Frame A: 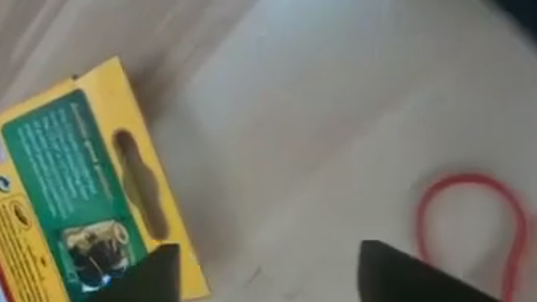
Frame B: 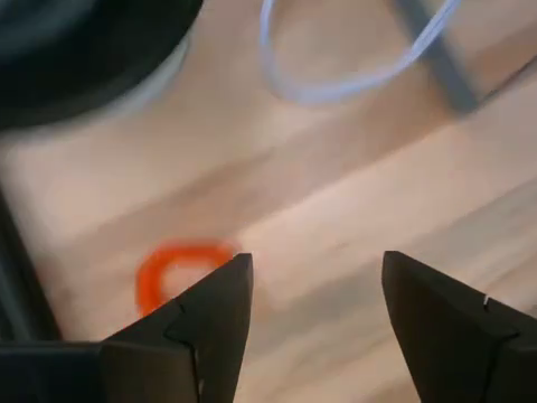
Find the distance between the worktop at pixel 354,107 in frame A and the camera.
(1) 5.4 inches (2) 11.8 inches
(1) 5.4 inches
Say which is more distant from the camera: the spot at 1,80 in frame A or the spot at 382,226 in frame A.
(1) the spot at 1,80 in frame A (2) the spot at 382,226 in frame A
(1) the spot at 1,80 in frame A
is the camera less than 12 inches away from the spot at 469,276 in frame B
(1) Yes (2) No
(1) Yes
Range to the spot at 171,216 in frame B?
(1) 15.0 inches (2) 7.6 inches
(2) 7.6 inches
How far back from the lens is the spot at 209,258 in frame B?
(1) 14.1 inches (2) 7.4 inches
(2) 7.4 inches
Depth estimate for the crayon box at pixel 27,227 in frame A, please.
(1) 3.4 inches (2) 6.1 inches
(2) 6.1 inches
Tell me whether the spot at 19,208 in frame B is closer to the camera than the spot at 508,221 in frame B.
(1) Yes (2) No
(2) No
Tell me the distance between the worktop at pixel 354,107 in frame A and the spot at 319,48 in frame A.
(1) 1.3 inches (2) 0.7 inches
(2) 0.7 inches
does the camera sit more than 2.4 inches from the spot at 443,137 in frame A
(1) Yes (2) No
(1) Yes
